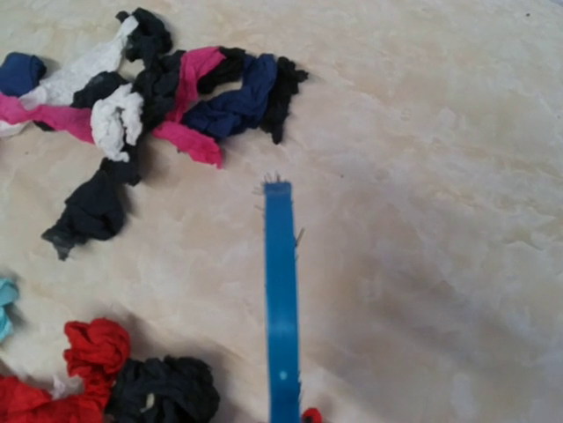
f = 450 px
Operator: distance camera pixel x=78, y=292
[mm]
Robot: It's about 249 millimetres away.
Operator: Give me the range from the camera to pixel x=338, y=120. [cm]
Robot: I'd estimate 30.1 centimetres.
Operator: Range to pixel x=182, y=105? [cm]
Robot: It's about 27.8 centimetres away.
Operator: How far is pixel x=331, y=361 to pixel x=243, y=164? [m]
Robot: I get 0.133 metres.
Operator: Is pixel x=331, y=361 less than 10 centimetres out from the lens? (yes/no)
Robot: No
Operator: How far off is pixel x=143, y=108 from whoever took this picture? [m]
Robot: I'd estimate 0.259 metres.
